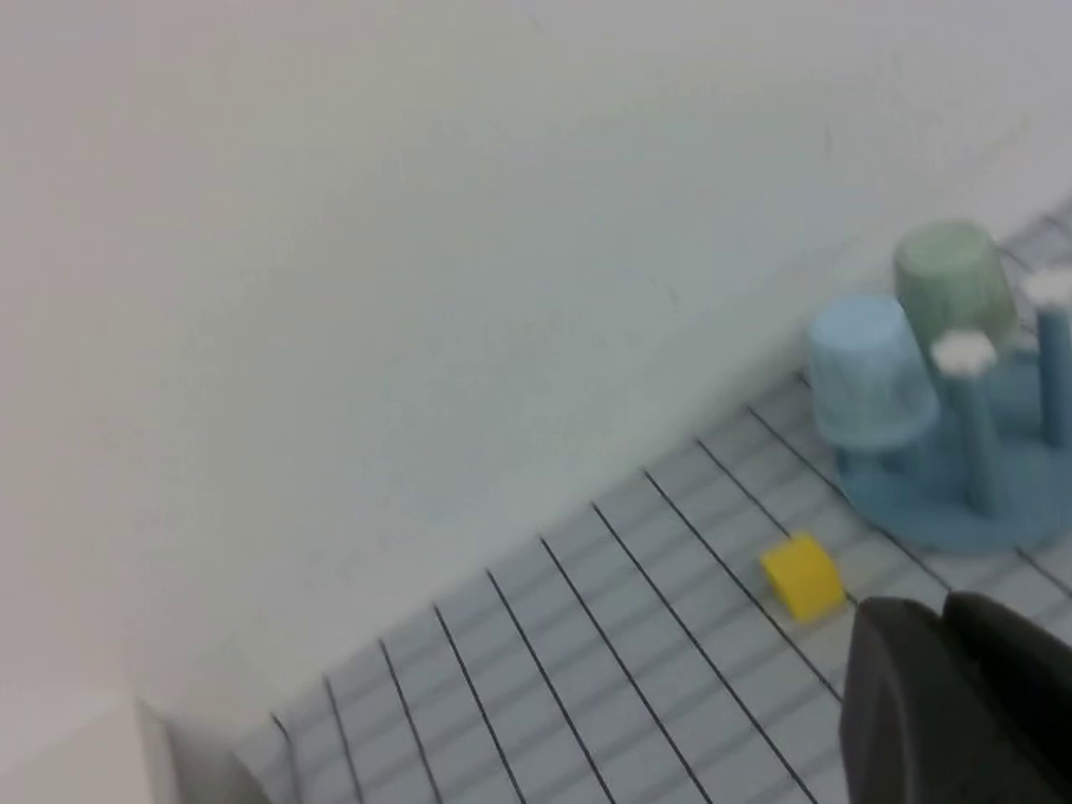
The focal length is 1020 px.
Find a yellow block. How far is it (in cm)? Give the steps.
Pixel: (804, 577)
Endpoints: (784, 541), (825, 615)
Size in the image = √((825 - 784)² + (615 - 541)²) = 85 px
Real size ≈ 5.1 cm
Distance = focal length · real size / size in the image = 1020 · 5.1 / 85 = 61.2 cm
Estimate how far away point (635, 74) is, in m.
0.639
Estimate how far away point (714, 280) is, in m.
0.743
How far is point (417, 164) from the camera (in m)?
0.604
